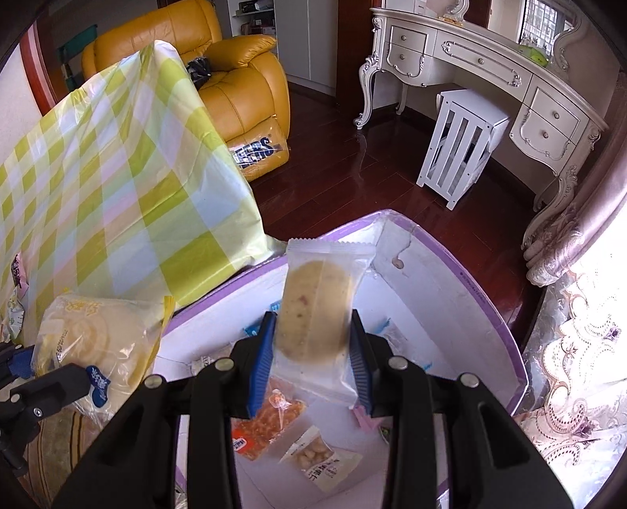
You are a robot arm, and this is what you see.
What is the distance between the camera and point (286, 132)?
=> Point (286, 132) sits about 1.041 metres away.
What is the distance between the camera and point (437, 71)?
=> Point (437, 71) sits about 0.809 metres away.
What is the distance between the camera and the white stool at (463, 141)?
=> The white stool at (463, 141) sits about 0.739 metres away.
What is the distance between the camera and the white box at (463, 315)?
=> The white box at (463, 315) sits about 0.216 metres away.
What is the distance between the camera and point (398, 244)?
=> Point (398, 244) sits about 0.264 metres away.
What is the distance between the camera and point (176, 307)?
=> Point (176, 307) sits about 0.174 metres away.
